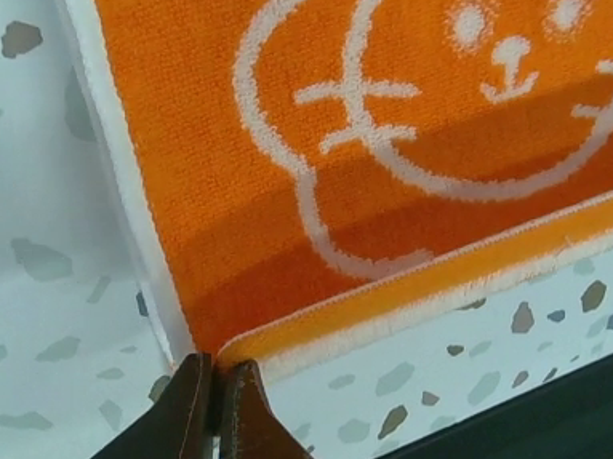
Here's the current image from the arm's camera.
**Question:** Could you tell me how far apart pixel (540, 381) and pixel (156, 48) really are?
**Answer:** 26.3cm.

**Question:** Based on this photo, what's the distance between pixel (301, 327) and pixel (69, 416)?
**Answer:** 10.1cm.

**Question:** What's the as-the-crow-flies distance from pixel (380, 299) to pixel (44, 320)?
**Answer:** 10.0cm.

